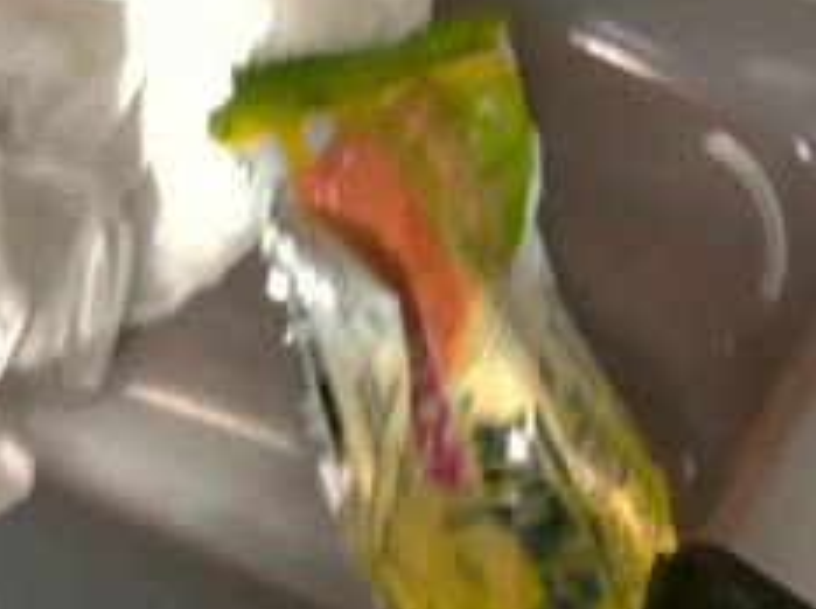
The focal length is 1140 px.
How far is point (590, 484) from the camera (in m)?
0.171
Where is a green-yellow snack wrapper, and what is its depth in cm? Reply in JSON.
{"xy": [495, 484], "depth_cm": 17.2}
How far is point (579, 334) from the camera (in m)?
0.204
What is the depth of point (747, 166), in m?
0.203
